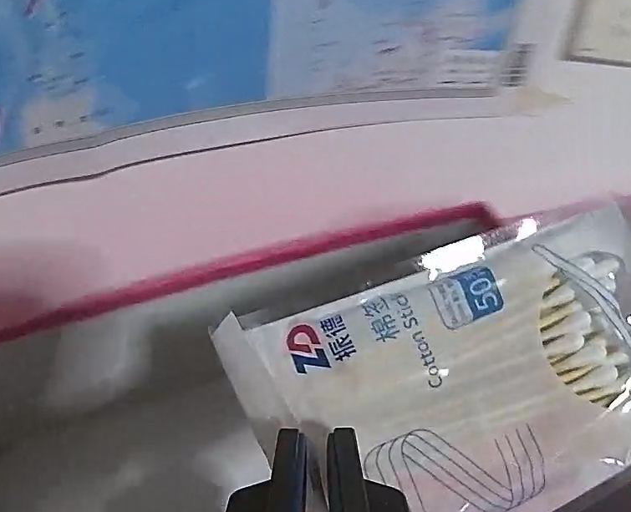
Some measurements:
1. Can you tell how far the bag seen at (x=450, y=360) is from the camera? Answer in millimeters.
The depth of the bag seen at (x=450, y=360) is 125 mm.
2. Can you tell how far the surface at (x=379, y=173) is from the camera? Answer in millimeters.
The depth of the surface at (x=379, y=173) is 277 mm.
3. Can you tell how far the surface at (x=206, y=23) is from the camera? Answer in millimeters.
The depth of the surface at (x=206, y=23) is 183 mm.
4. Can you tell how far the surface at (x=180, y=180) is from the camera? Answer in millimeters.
The depth of the surface at (x=180, y=180) is 229 mm.
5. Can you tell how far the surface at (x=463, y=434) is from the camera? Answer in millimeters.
The depth of the surface at (x=463, y=434) is 117 mm.
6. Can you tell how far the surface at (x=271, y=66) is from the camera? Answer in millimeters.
The depth of the surface at (x=271, y=66) is 208 mm.
